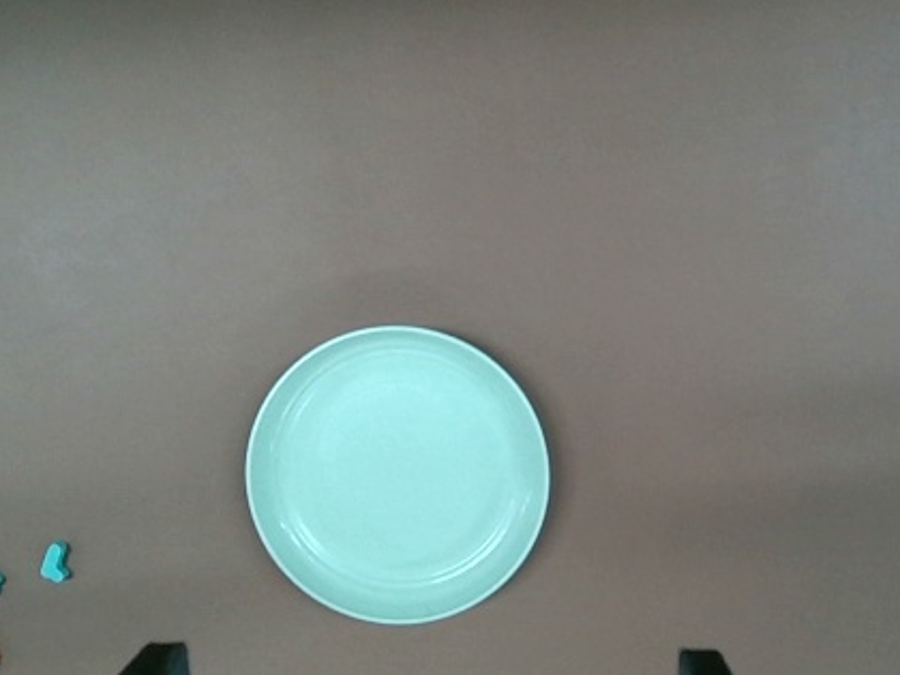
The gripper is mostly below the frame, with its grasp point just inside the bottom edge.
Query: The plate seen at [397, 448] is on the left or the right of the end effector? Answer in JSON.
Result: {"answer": "left"}
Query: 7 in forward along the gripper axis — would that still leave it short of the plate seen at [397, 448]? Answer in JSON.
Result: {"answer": true}
